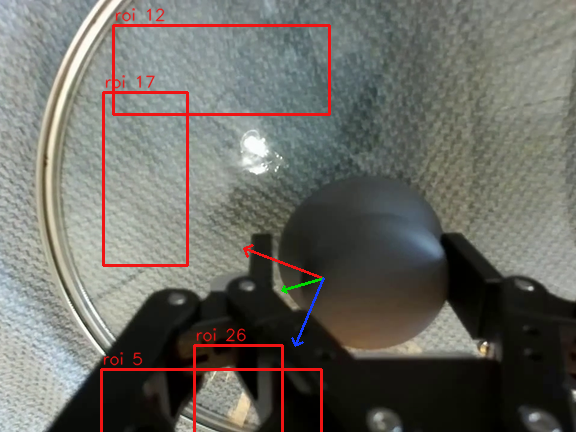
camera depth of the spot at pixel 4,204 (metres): 0.187
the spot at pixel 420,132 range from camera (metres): 0.183
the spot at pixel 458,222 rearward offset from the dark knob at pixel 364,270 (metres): 0.057
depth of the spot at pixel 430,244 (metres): 0.144
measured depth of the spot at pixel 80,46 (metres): 0.164
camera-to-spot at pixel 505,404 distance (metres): 0.075
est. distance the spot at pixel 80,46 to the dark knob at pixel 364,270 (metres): 0.132
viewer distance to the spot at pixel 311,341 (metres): 0.092
